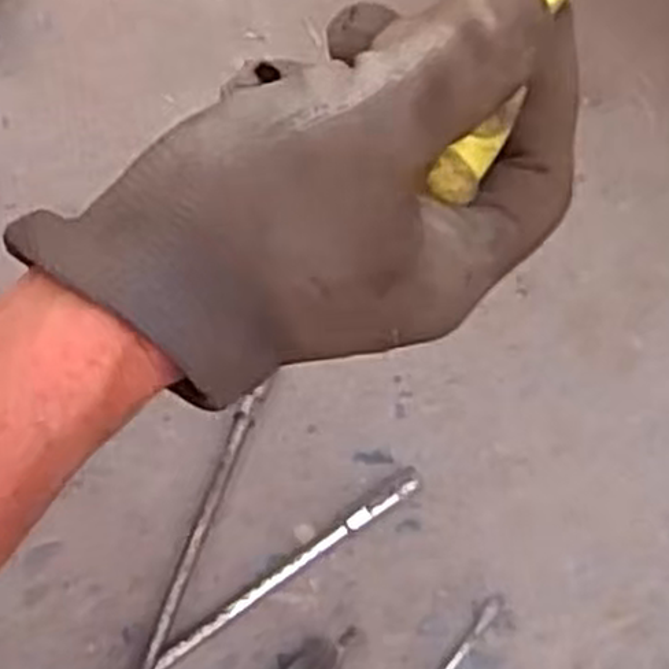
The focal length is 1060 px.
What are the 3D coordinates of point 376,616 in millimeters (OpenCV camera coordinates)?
(20, 138, 504)

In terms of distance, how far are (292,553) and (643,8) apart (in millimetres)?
384

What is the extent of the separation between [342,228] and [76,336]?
6.5cm

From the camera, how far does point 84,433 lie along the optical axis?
0.792 ft

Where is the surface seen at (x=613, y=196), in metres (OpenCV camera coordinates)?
(0.152, -0.073, 0.603)

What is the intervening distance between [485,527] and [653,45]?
309 mm

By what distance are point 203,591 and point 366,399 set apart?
0.128 meters

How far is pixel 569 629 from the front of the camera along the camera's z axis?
505mm

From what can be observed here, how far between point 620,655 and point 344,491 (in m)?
0.154

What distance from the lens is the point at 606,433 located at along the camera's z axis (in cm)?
55.0

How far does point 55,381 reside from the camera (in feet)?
0.775

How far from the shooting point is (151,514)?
512 mm

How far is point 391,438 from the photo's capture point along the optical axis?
535mm

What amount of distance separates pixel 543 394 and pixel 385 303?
31.9 centimetres

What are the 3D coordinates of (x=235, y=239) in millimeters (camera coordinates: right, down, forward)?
(-22, -20, 232)

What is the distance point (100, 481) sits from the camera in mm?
518

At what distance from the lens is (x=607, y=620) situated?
51.0 centimetres

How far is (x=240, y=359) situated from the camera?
253mm
